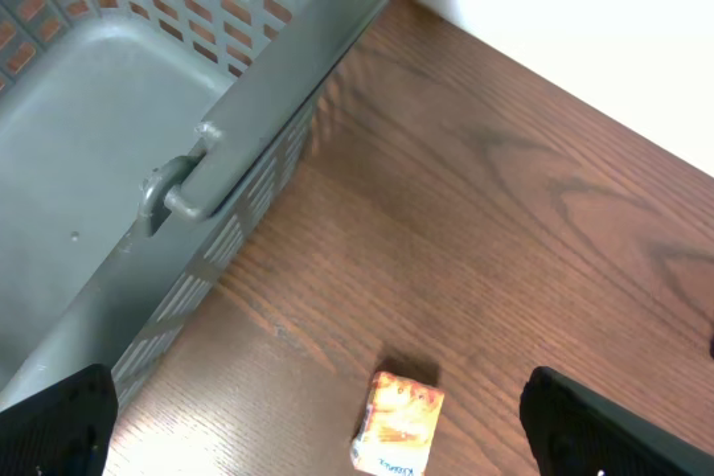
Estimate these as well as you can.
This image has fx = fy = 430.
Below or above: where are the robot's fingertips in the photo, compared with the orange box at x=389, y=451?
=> Above.
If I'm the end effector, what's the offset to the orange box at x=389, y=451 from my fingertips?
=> Right by 5.5 cm, down by 21.2 cm, forward by 14.7 cm.
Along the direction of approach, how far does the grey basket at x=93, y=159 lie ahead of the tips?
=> 29.7 cm.
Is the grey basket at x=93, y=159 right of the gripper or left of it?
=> Left.
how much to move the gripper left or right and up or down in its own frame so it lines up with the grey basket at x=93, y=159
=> Left by 19.6 cm, down by 3.0 cm.
